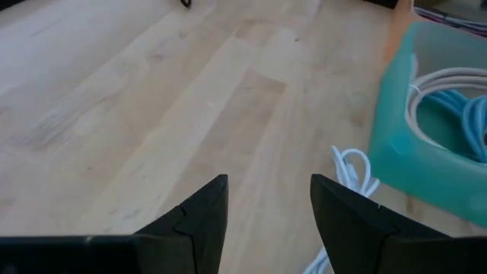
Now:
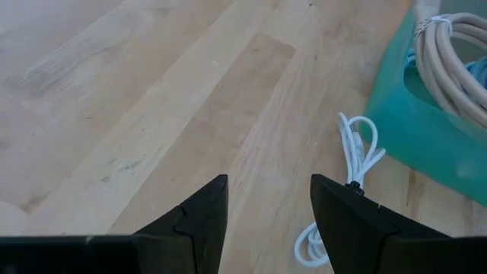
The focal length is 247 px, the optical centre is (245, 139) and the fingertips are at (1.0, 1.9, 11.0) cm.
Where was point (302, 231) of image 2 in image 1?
[305, 270]
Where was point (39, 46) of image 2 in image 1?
[41, 101]
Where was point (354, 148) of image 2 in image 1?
[349, 180]
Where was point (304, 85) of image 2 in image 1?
[297, 120]
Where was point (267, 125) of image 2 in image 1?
[263, 162]
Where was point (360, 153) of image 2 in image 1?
[355, 185]
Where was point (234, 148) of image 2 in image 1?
[233, 187]
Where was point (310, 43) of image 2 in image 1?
[299, 78]
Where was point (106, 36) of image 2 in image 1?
[105, 86]
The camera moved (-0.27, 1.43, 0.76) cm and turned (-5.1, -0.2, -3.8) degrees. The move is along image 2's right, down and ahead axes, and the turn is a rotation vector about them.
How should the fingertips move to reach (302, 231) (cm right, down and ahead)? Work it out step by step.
Same point in image 1: (305, 270)
Lens distortion: small
With the camera's turn undone = (305, 270) rotated by (5.1, 0.2, 3.8) degrees = (296, 247)
Shift in y = 247 - 231 = 16 px
Pixels from centre = 247 - 139 = 108 px
Depth = (focal length * move down - pixels from centre * move ahead) / shift = (247 * 1.43 - 108 * 0.76) / 16 = (353.21 - 82.08) / 16 = 271.13 / 16 = 16.9 cm
Right of the camera = (x - centre x) * depth / focal length = (302 - 245) * 16.9 / 247 = 3.9 cm
Down from the camera = (y - centre y) * depth / focal length = (231 - 139) * 16.9 / 247 = 6.3 cm
Offset = (right, down, depth) - fingertips = (3.9, 6.3, 16.9) - (1.0, 1.9, 11.0) = (2.9, 4.4, 5.9) cm
Between the fingers? no
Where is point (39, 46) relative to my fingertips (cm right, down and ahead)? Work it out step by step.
Same point in image 1: (41, 101)
Lens distortion: small
With the camera's turn undone = (41, 101) rotated by (5.1, 0.2, 3.8) degrees = (42, 65)
Shift in y = 65 - 46 = 19 px
Pixels from centre = 65 - 139 = -74 px
Depth = (focal length * move down - pixels from centre * move ahead) / shift = (247 * 1.43 - (-74) * 0.76) / 19 = (353.21 - (-56.24)) / 19 = 409.45 / 19 = 21.6 cm
Right of the camera ≈ -18.3 cm
Down from the camera ≈ -8.2 cm
Offset = (right, down, depth) - fingertips = (-18.3, -8.2, 21.6) - (1.0, 1.9, 11.0) = (-19.3, -10.1, 10.6) cm
Between the fingers? no
